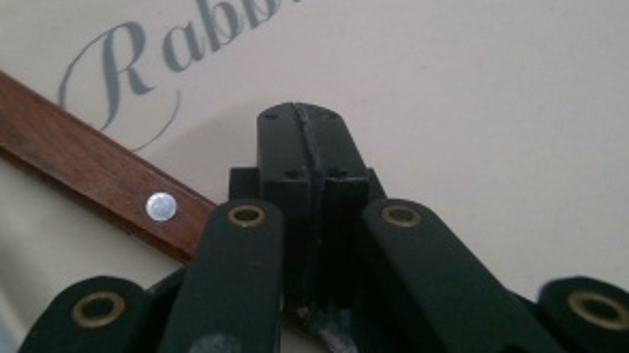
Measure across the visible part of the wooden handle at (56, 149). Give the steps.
Actual span ≈ 1.5 cm
Edges: (41, 177), (75, 117)
Span in pixels = √((75 − 41)² + (177 − 117)²) = 69 px
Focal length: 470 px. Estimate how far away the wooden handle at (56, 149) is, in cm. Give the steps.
Distance from the camera = focal length × actual span ÷ span in pixels = 470 × 1.5 ÷ 69 = 10.2 cm
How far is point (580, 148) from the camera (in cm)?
13.3
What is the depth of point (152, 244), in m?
0.10
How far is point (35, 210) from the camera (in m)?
0.10
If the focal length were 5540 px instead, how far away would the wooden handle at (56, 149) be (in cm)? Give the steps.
Distance from the camera = focal length × actual span ÷ span in pixels = 5540 × 1.5 ÷ 69 = 120.4 cm
